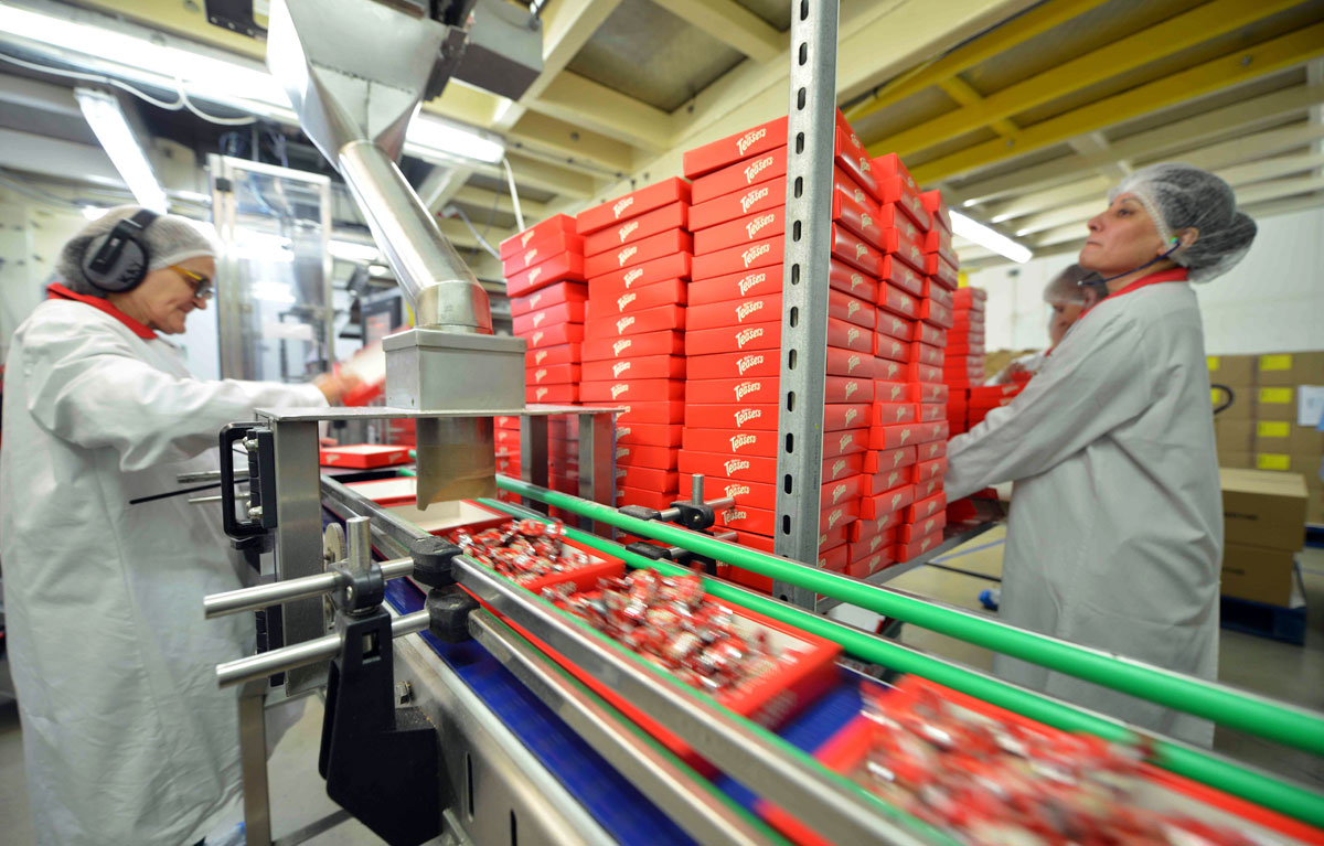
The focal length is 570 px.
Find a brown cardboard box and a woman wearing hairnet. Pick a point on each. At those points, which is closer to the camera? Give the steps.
Brown cardboard box: pixel (1263, 509), depth ≈ 218.2 cm
Woman wearing hairnet: pixel (1121, 454), depth ≈ 111.6 cm
Comparison: 111.6 < 218.2
Closer: woman wearing hairnet
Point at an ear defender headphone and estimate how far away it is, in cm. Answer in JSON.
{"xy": [119, 255], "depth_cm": 113.9}
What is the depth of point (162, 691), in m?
1.124
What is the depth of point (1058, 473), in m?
1.180
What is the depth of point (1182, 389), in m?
1.086
